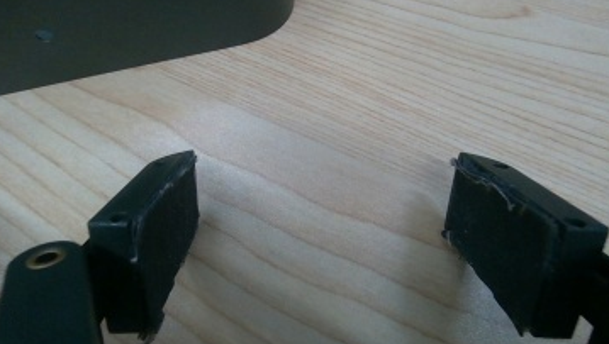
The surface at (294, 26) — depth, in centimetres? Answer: About 14.1 cm.
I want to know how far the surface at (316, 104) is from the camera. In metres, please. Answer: 0.125 m from the camera.
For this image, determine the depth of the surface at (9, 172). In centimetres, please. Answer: I'd estimate 11.0 cm.
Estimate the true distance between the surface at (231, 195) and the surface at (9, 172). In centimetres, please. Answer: Around 7.1 cm.
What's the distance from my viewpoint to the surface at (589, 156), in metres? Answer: Somewhere near 0.119 m.
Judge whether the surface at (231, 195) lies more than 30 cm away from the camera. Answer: no
